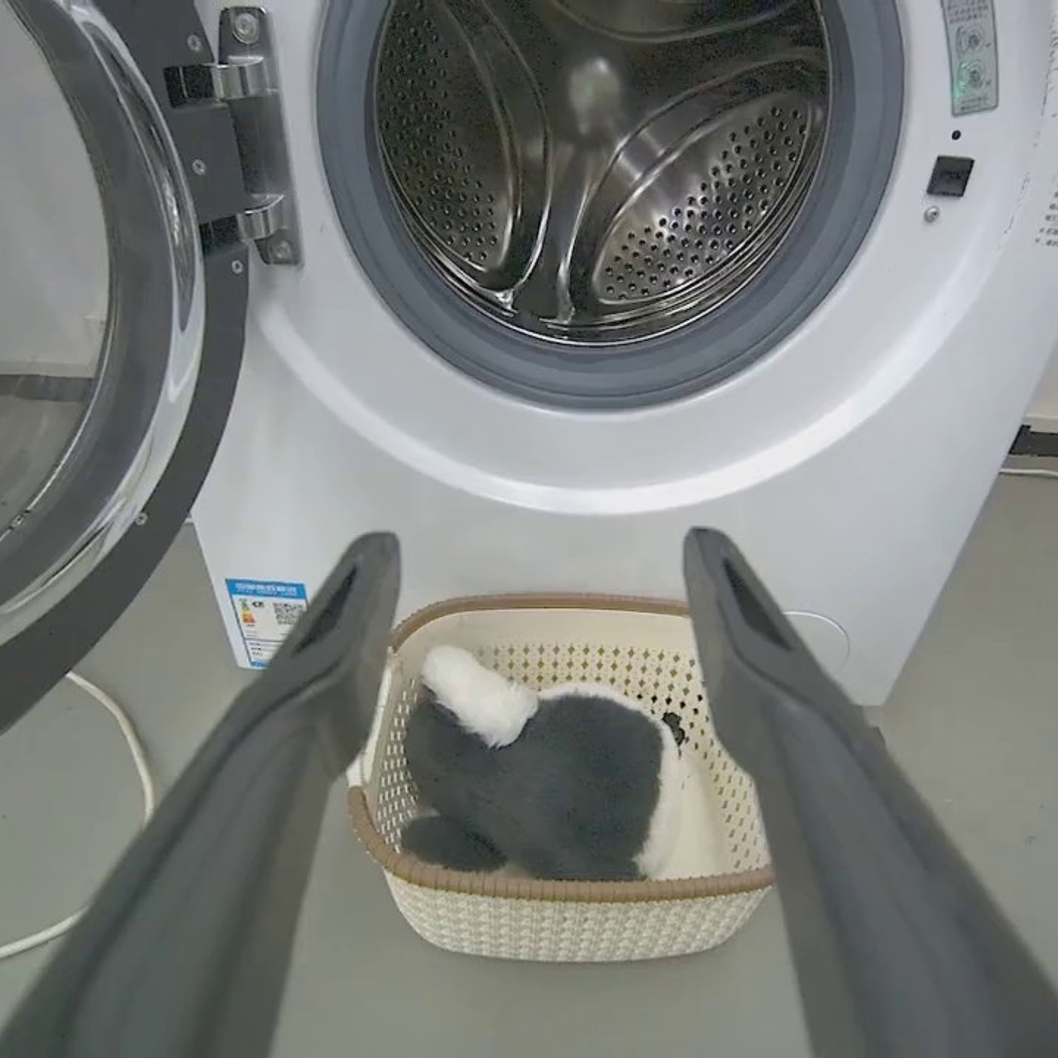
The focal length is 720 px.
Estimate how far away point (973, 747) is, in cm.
66.8
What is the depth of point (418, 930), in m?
0.47
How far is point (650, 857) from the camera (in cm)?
48.1
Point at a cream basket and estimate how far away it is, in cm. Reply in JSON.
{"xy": [542, 637], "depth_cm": 59.4}
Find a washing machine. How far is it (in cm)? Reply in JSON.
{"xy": [66, 281], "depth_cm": 32.5}
